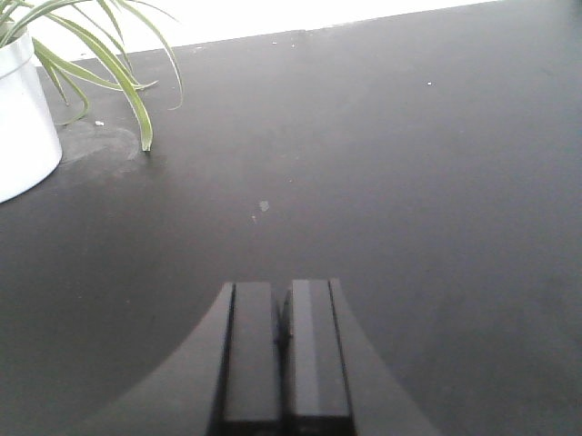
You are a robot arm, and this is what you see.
Query: Which is nearer in depth, the spot at pixel (576, 381) or the spot at pixel (351, 117)? Reply in plain English.
Result: Measured from the camera, the closer of the spot at pixel (576, 381) and the spot at pixel (351, 117) is the spot at pixel (576, 381).
Query: Which is closest to the camera between the spot at pixel (320, 100) and the spot at pixel (168, 312)? Reply in plain English.
Result: Between the spot at pixel (320, 100) and the spot at pixel (168, 312), the one closer to the camera is the spot at pixel (168, 312).
Query: Distance from the spot at pixel (367, 351) to the spot at pixel (145, 245)? Reply in plain English.
Result: As the crow flies, the spot at pixel (145, 245) to the spot at pixel (367, 351) is 29.0 cm.
Query: Depth estimate for the spot at pixel (367, 351), please. Reply in plain English.
Result: The spot at pixel (367, 351) lies at roughly 8.9 cm from the camera.
Query: Assess if the spot at pixel (145, 245) is at a larger distance from the camera than the spot at pixel (290, 381).
Result: Yes
